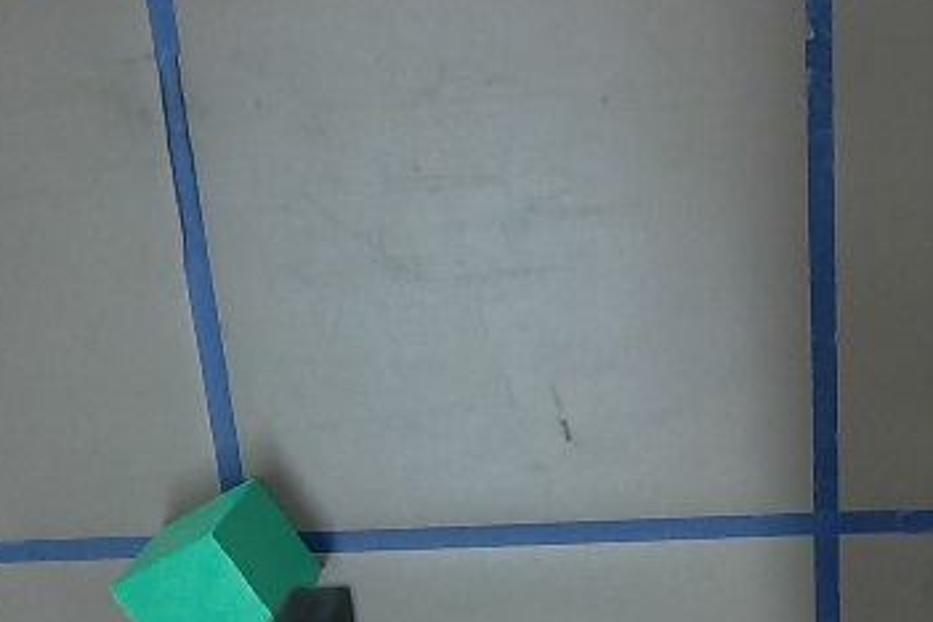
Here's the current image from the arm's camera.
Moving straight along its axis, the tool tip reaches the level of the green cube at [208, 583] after 27.3 cm.
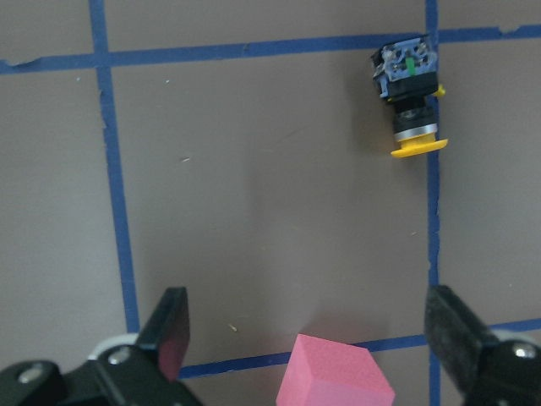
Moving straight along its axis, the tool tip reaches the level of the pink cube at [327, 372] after 9.1 cm.
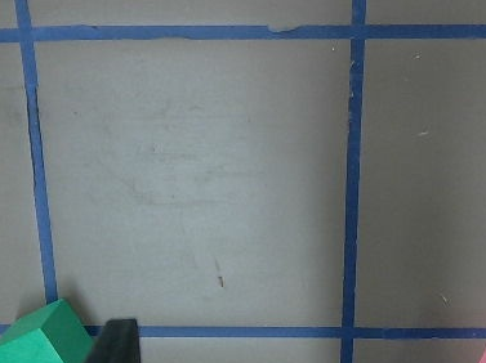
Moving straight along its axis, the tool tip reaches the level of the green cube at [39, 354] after 25.1 cm.
